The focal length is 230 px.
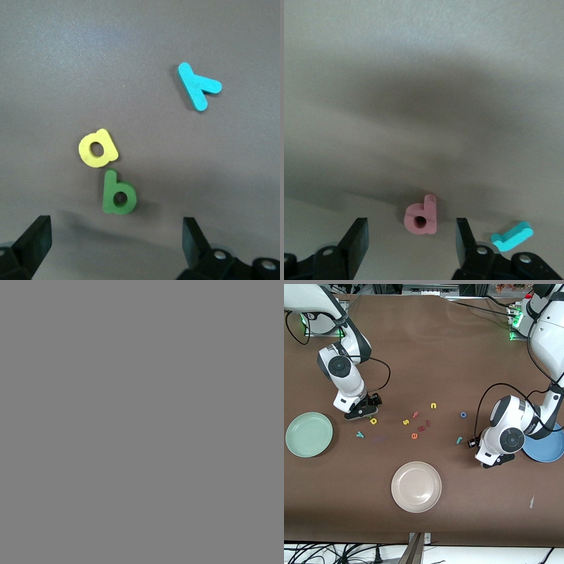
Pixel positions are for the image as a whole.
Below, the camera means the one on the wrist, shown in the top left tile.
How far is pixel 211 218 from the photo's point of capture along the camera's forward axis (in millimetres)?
173

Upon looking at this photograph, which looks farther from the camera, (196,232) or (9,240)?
(9,240)

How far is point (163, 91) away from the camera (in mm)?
163

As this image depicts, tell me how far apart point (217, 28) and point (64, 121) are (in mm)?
128

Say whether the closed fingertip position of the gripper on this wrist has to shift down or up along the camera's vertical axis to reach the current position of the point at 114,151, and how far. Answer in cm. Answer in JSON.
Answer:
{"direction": "up", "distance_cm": 5.2}

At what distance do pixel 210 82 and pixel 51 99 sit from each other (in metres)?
0.11

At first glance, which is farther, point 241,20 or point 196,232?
point 241,20

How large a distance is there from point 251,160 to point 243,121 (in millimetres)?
30

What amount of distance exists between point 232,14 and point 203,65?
0.131 ft

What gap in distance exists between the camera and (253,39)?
16.1 cm

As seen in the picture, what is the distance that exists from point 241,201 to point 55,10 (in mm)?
194

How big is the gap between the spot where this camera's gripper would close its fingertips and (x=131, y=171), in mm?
38

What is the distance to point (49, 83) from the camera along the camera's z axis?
0.16m

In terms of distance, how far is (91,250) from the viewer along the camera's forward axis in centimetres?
17.4

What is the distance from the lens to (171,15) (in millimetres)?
158

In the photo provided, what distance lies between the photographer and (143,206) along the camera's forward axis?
0.562ft

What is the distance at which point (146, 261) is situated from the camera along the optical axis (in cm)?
17.5

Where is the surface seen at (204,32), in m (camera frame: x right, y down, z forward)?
(0.045, -0.076, 0.160)

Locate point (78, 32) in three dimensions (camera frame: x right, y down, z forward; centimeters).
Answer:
(-4.3, -7.6, 15.8)

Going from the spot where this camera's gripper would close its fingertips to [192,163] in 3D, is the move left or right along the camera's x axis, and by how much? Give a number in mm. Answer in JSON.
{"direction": "right", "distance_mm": 54}

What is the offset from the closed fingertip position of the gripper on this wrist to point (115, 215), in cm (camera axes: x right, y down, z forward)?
(-0.3, -0.2, 0.8)

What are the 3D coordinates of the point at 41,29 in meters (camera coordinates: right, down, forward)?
(-0.070, -0.078, 0.157)

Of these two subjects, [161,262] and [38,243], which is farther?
[161,262]

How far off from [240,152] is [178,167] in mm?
47

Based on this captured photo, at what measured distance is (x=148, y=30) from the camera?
15.9cm
